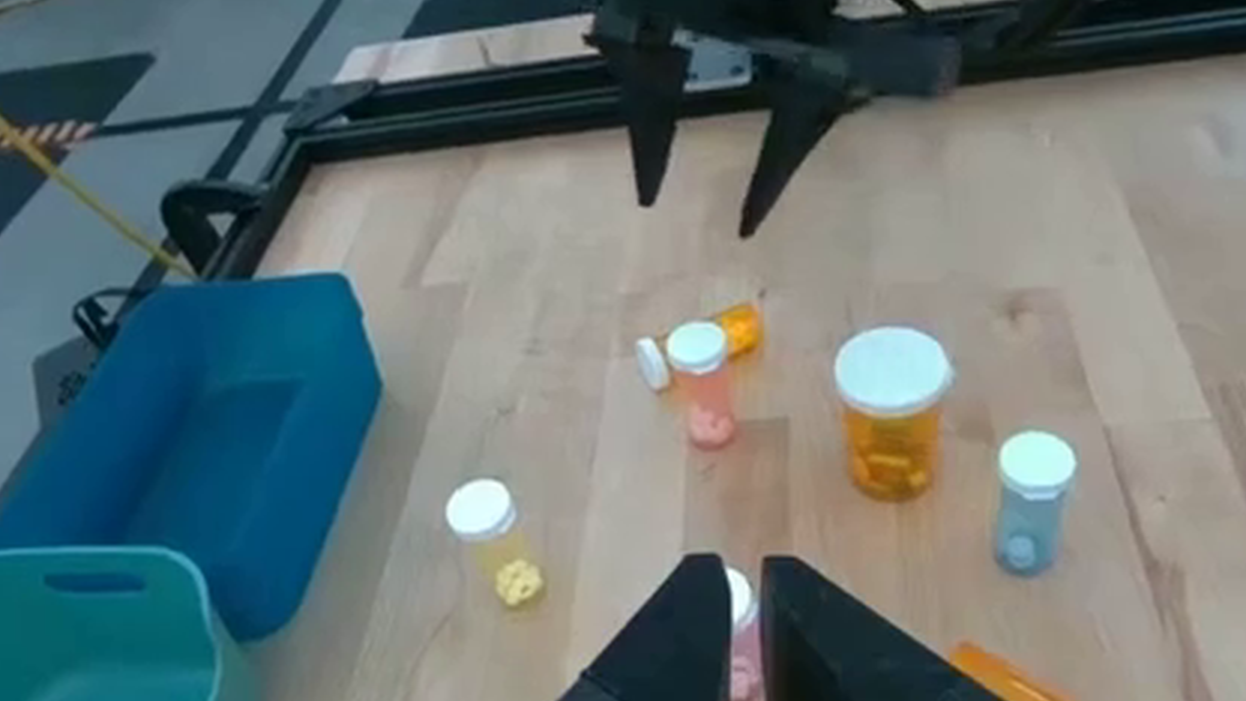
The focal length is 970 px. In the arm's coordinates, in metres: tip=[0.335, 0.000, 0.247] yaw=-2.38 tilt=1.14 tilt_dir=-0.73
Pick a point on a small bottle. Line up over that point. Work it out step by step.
Small bottle: at (480, 513)
Going straight down, the gripper lands: below the picture
Error right in the picture ≈ -0.113 m
Error up in the picture ≈ 0.184 m
Picture right, in the arm's axes = (cos(yaw), sin(yaw)) = (cos(-2.38), sin(-2.38)) = (-0.724, -0.690)
Picture up, in the arm's axes = (-sin(yaw), cos(yaw)) = (0.690, -0.724)
Move = error right × picture right + error up × picture up = -0.113 × (-0.724, -0.690) + 0.184 × (0.690, -0.724) = (0.209, -0.055) m
New position = tip + move = (0.335, 0.000) + (0.209, -0.055) = (0.544, -0.055) m
Distance to move = √(0.209² + (-0.055)²) = 0.216 m
Lined up before the move (within 0.02 m)? 0.216 ≥ 0.02, so no
